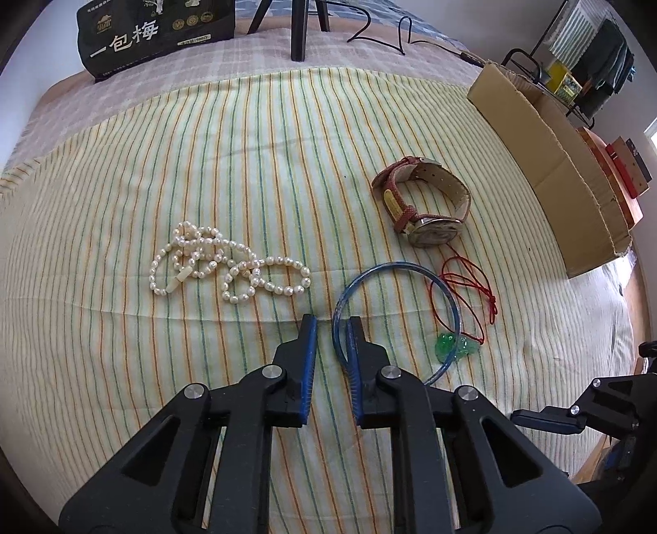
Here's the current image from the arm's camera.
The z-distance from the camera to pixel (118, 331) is 3.7 in.
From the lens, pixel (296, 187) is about 5.6 in away.
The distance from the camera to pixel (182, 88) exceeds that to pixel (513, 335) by 1.3 in.
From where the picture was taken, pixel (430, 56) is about 11.2 in away.
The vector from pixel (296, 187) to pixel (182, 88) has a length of 6.7 in.
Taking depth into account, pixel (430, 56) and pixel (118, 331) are 19.4 in apart.
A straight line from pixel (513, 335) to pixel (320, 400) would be 5.2 in long.
